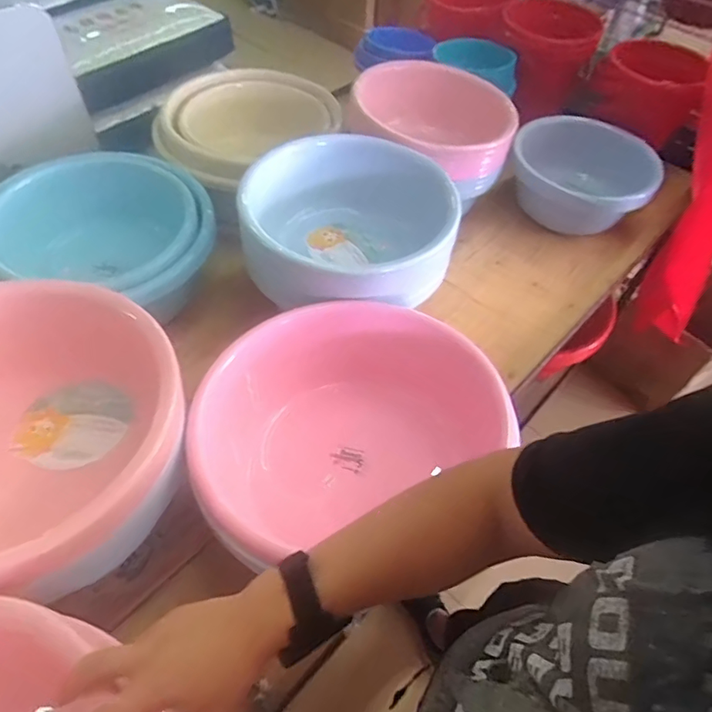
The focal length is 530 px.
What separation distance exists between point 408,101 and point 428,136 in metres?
0.115

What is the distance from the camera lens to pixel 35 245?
3.019 ft

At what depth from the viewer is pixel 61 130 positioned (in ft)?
3.852

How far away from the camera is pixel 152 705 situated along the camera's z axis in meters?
0.379

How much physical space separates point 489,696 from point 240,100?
4.021 feet

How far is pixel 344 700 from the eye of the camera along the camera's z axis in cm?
122.7

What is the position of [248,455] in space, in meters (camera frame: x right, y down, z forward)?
(-0.149, 0.137, 0.728)

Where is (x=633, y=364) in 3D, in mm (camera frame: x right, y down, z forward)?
(928, 27, 1764)

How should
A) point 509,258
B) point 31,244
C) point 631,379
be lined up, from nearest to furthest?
point 31,244, point 509,258, point 631,379

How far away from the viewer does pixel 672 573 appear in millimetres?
237

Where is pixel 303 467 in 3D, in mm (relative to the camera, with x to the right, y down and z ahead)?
(-75, 158, 747)

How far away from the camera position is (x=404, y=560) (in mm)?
392

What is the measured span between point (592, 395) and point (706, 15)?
1091mm

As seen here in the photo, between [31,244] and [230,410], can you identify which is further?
[31,244]

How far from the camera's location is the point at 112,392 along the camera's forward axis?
739 mm

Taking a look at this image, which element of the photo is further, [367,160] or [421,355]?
[367,160]

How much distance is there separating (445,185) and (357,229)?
7.76 inches

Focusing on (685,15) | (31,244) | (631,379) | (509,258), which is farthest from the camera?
(631,379)

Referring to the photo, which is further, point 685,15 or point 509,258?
point 685,15

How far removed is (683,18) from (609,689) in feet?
5.342

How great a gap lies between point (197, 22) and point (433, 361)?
8.031 ft

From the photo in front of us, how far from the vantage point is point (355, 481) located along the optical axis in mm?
741

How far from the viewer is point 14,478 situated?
2.173 ft
